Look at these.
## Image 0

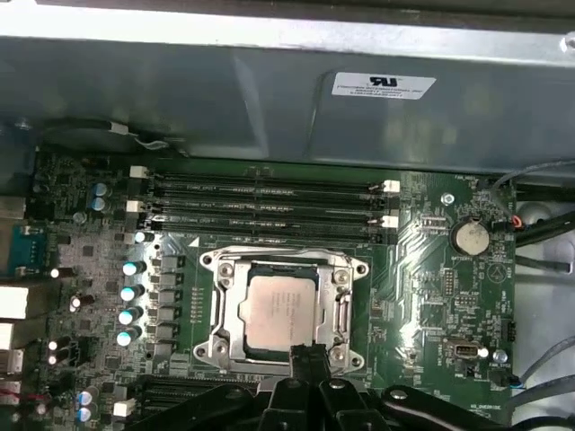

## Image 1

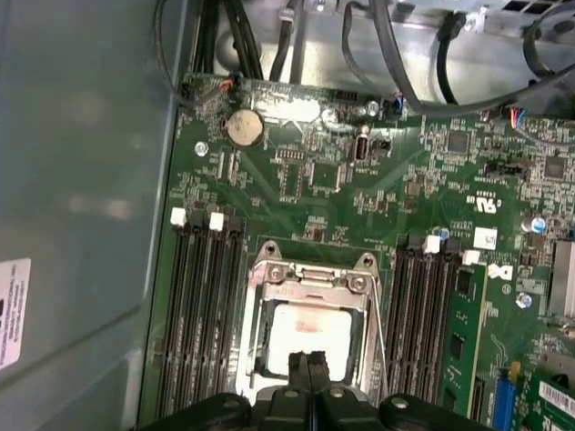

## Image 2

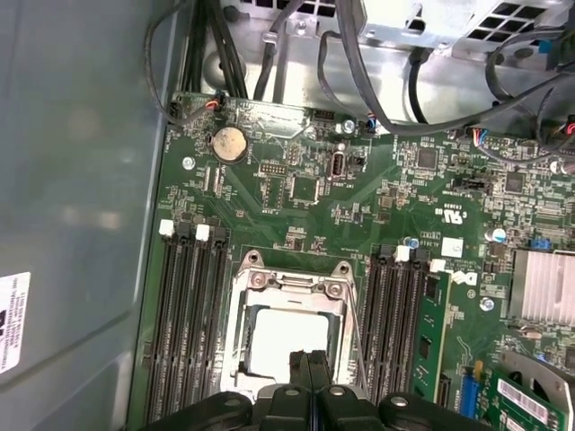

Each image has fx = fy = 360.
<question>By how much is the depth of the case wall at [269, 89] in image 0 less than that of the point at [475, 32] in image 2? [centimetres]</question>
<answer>10.2 cm.</answer>
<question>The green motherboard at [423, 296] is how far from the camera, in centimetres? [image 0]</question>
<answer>21.8 cm.</answer>
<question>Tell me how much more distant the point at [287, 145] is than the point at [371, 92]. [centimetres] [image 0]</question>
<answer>7.0 cm.</answer>
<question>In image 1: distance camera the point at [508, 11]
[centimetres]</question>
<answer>21.7 cm.</answer>
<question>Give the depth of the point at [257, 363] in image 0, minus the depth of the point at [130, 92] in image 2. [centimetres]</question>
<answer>4.3 cm.</answer>
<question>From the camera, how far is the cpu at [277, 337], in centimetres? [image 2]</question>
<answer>20.8 cm.</answer>
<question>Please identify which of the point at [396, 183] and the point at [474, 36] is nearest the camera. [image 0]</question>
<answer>The point at [474, 36].</answer>
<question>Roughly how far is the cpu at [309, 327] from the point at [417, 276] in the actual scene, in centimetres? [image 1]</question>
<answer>6.7 cm.</answer>
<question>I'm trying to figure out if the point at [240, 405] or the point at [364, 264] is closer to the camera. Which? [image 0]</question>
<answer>The point at [240, 405].</answer>
